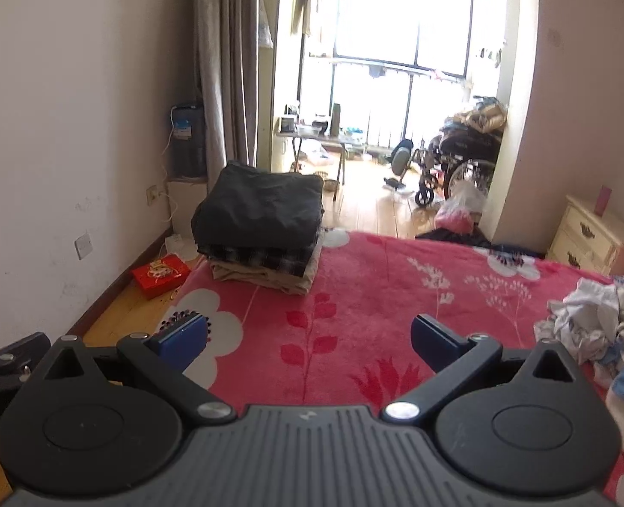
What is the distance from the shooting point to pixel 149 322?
1203 millimetres

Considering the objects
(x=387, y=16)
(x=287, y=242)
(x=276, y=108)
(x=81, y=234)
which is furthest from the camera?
(x=387, y=16)

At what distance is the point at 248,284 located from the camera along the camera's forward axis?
27.59 inches

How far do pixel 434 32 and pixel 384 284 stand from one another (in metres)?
3.120

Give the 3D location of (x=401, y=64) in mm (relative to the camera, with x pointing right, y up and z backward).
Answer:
(923, 1931, -2787)

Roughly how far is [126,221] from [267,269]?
1021 mm

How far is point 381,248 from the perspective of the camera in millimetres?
870

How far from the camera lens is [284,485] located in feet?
0.127

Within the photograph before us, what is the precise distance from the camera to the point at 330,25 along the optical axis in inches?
104.33

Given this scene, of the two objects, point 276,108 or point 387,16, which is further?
point 387,16

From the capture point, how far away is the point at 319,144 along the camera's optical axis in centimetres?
312.2

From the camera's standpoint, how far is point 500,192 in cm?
173.2

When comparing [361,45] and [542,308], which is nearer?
[542,308]

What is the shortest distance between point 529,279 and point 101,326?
1602 millimetres

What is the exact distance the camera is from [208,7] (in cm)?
116.1

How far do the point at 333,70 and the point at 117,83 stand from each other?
2.505 metres

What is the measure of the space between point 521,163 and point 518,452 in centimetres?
195.8

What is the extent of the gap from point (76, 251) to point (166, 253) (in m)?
0.612

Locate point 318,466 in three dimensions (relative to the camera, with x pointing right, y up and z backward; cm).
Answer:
(0.1, -3.4, -4.3)

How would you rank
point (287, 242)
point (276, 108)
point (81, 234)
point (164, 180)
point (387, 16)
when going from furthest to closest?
point (387, 16) > point (276, 108) > point (164, 180) > point (81, 234) > point (287, 242)

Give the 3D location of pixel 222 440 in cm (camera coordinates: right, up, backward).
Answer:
(-1.6, -3.4, -4.9)

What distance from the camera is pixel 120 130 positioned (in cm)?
113.5

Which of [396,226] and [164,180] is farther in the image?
[396,226]
